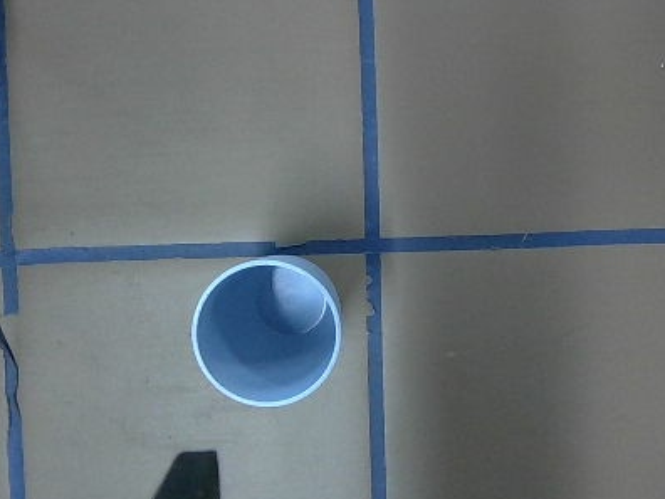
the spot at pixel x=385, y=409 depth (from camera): 53 cm
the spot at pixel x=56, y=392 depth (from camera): 54 cm
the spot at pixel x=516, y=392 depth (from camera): 52 cm
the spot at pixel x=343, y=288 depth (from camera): 52 cm
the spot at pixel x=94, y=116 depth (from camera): 52 cm
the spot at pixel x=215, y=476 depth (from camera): 15 cm
